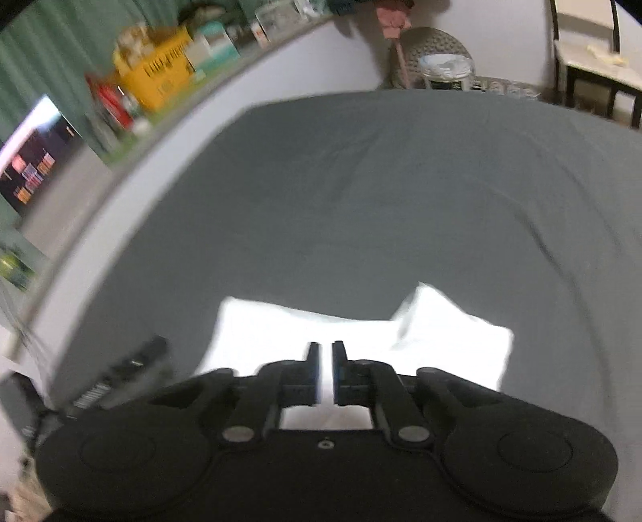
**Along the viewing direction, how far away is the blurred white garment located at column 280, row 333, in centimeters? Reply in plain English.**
The blurred white garment located at column 280, row 333 sits 36.1 cm from the camera.

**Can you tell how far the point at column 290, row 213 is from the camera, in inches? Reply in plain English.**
The z-distance from the camera to the point at column 290, row 213 is 18.3 in.

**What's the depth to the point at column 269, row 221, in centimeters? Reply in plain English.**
Relative to the camera, the point at column 269, row 221 sits at a depth of 47.5 cm.

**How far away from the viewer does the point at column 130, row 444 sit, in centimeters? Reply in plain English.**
Looking through the camera, the point at column 130, row 444 is about 4.6 cm away.

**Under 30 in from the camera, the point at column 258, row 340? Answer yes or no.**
Yes.

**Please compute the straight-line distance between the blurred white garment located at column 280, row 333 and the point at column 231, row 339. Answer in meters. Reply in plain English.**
The straight-line distance between the blurred white garment located at column 280, row 333 and the point at column 231, row 339 is 0.079 m.

